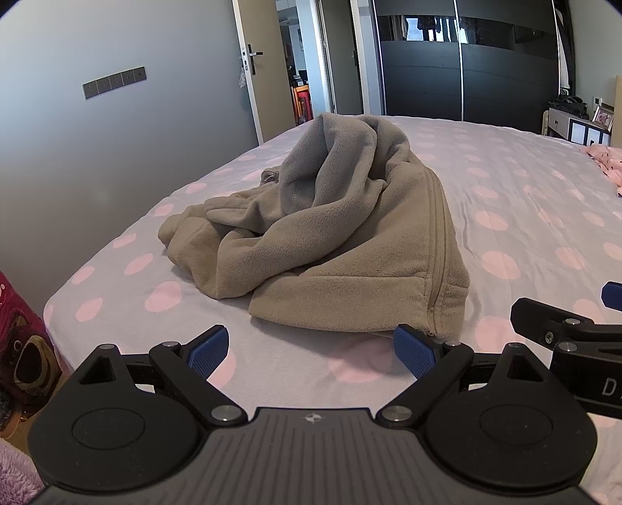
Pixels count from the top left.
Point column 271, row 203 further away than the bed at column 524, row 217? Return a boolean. False
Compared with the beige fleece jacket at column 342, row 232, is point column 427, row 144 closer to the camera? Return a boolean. False
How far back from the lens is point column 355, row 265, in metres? 0.330
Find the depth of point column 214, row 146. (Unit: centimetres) 182.1
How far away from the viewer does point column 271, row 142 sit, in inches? 48.6
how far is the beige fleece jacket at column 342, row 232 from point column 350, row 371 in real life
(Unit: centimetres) 17.1
